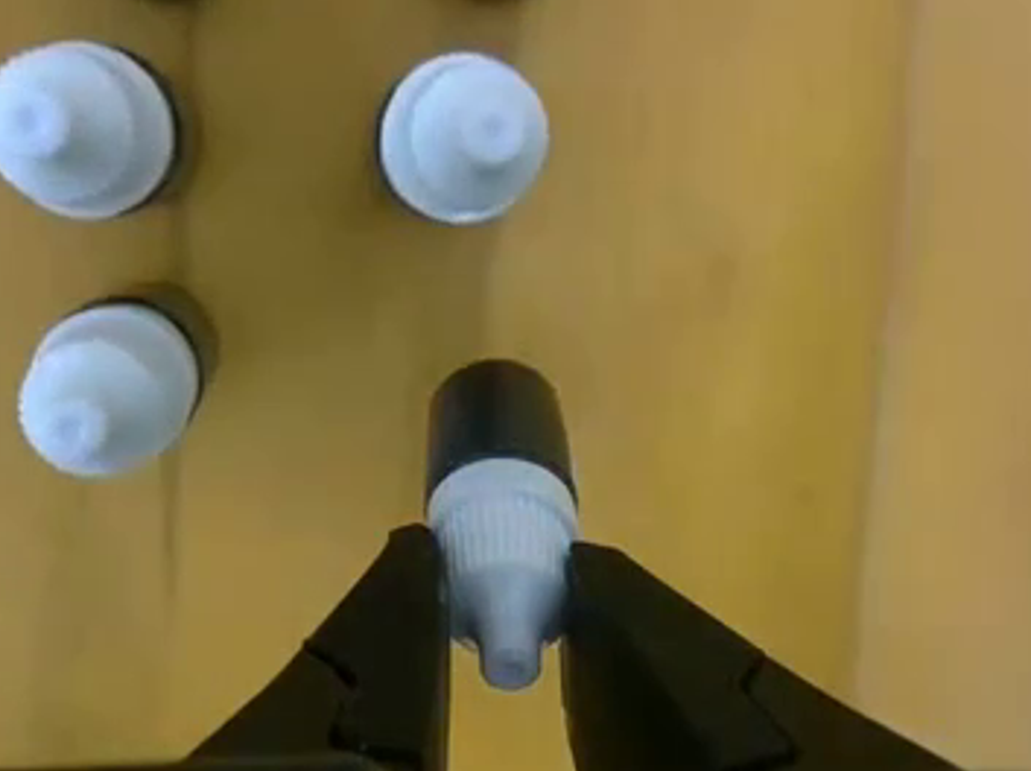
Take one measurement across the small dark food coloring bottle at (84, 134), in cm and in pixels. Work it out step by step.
Actual span ~ 1.7 cm
Endpoints: (84, 42), (84, 217)
Apparent span = 217 - 42 = 175 px
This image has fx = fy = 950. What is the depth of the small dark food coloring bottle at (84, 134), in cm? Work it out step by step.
Depth = focal length * actual span / apparent span = 950 * 1.7 / 175 = 9.2 cm
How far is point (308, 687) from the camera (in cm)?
6.8
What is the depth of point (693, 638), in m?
0.079
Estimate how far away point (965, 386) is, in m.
0.153
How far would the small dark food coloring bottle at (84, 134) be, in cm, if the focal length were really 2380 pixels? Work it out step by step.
Depth = focal length * actual span / apparent span = 2380 * 1.7 / 175 = 23.1 cm
